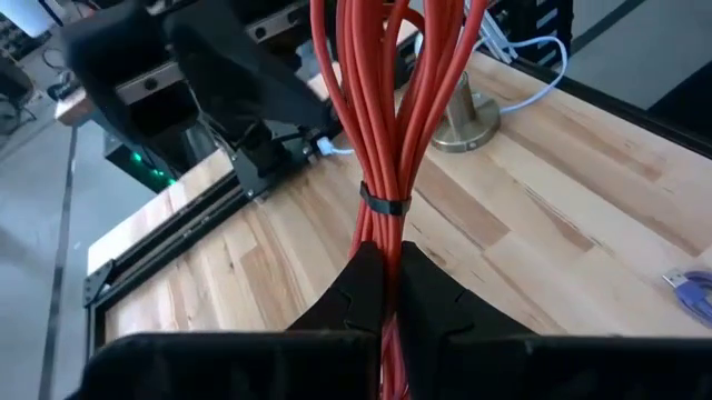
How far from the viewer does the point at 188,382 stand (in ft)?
0.115

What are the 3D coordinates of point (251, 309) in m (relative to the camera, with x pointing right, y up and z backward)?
(-0.140, -0.139, -0.472)

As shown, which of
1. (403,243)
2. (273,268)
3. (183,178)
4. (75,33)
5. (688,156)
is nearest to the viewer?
(403,243)

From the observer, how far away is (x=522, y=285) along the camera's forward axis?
357mm

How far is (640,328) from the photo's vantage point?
0.302m

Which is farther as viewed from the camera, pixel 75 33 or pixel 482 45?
pixel 482 45

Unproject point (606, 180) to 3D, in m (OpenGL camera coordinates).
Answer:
(0.264, 0.025, -0.379)

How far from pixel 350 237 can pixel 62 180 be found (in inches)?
146.38

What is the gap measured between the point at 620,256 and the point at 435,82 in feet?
1.137

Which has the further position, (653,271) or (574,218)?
(574,218)

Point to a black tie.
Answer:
[383, 205]

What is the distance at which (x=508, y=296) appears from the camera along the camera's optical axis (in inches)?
14.06

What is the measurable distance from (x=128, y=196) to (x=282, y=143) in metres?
2.484

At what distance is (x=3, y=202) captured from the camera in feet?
10.904

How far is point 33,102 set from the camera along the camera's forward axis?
4.641 meters

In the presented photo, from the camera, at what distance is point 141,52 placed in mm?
167

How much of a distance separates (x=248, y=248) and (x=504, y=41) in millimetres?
484

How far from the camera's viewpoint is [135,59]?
0.544 ft
